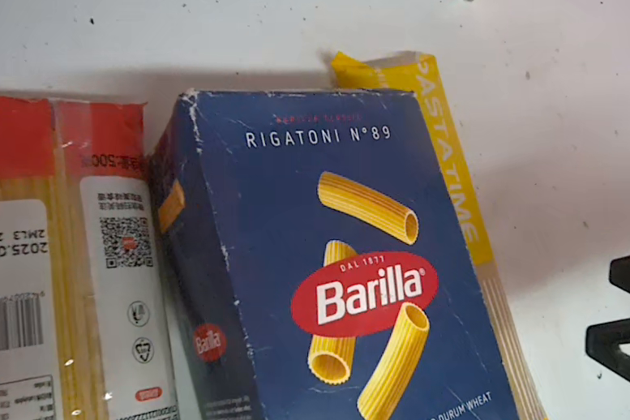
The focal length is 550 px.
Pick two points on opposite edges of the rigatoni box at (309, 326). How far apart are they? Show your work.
True size ≈ 15.4 cm
Edge pixels: (188, 356), (477, 285)
Apparent size = sqrt((477 - 188)^2 + (356 - 285)^2) = 298 px
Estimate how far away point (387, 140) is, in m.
0.297
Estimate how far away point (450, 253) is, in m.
0.297
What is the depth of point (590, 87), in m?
0.547
